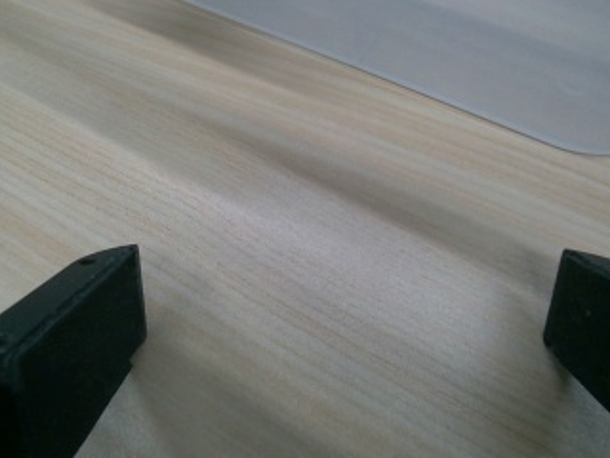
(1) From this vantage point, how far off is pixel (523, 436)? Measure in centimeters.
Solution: About 9 cm from the camera.
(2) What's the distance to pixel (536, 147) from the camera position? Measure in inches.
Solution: 5 in or so.
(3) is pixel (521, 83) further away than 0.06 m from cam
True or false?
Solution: True.
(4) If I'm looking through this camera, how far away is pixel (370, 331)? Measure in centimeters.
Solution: The depth is 10 cm.
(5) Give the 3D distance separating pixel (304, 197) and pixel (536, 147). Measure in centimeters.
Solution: ~7 cm
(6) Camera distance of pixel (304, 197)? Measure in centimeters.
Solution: I'd say 11 cm.
